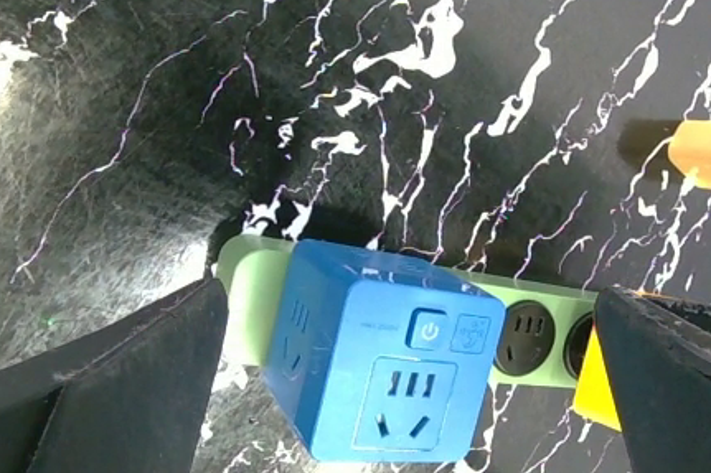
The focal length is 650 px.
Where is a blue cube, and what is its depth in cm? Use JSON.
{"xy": [386, 337], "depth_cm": 19.8}
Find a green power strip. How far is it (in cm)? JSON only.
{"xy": [254, 262], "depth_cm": 23.6}
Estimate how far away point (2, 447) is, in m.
0.070
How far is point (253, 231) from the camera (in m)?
0.265
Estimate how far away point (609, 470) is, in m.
0.385
